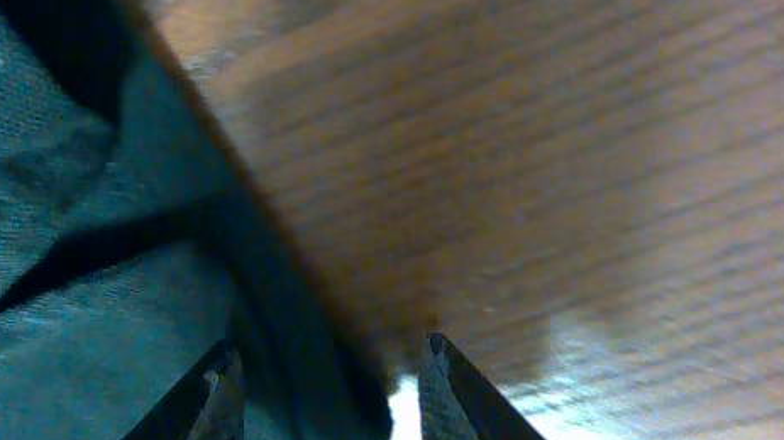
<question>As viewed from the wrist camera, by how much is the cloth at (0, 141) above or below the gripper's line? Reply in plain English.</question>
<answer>Looks like 1.4 inches up.</answer>
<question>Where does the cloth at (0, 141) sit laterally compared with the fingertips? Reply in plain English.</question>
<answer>Approximately 2.4 inches left.</answer>
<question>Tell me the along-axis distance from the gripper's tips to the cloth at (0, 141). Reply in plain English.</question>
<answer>About 0.8 inches.</answer>
